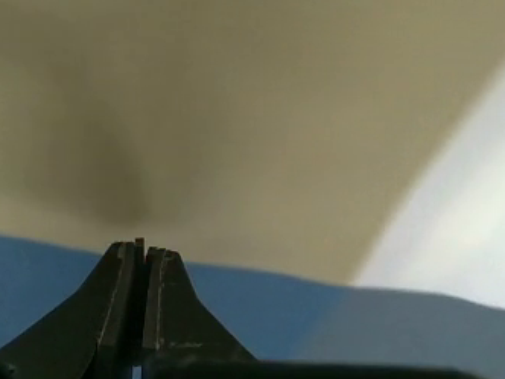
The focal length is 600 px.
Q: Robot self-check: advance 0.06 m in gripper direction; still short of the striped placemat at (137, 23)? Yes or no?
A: no
